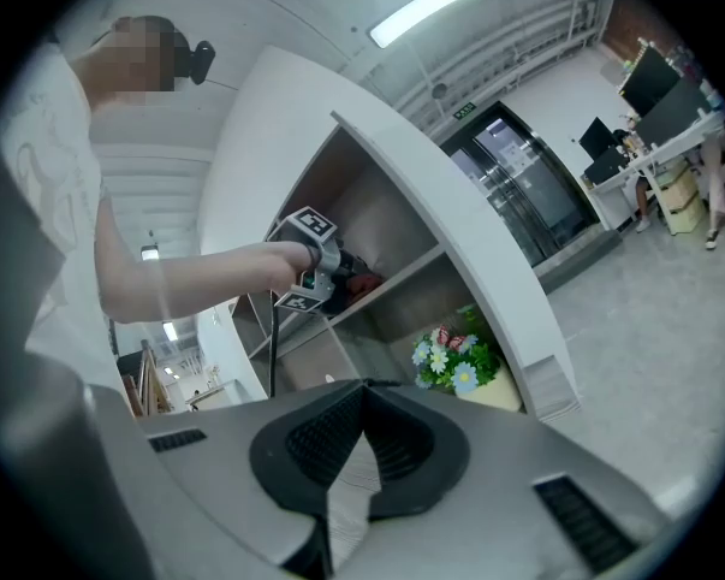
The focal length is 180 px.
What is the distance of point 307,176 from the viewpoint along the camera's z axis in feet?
1.08

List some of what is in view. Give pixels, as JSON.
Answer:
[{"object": "flower pot", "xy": [462, 360]}]

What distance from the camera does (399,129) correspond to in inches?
12.86

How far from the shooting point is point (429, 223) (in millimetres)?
220

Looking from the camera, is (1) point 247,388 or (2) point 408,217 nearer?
(2) point 408,217

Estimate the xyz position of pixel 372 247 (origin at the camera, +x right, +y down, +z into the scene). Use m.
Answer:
(0.023, -0.103, 0.428)

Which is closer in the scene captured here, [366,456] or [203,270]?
[203,270]

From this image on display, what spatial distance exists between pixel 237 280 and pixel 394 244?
0.31 m

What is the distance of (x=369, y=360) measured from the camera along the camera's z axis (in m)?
0.39

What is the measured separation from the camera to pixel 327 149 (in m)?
0.29

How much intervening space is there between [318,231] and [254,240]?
0.72 meters

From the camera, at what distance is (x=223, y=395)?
122.8cm

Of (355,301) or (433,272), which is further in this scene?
(433,272)

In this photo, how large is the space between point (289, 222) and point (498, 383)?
388 millimetres

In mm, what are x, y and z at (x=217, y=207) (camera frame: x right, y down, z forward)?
(-1141, -644, 1116)

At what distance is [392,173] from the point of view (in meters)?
0.23

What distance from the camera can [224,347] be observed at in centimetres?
160.0

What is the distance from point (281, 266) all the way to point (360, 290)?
13.2 cm
